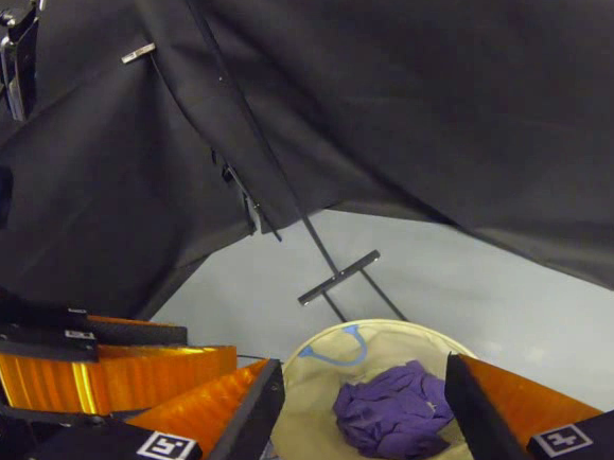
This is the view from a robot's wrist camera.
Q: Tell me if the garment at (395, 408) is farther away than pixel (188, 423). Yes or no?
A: Yes.
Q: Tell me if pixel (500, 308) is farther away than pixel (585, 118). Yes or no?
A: Yes.
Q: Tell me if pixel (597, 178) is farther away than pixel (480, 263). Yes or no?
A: No.
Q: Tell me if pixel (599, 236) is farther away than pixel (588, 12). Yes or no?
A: Yes.
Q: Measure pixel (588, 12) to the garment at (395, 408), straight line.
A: About 826mm.
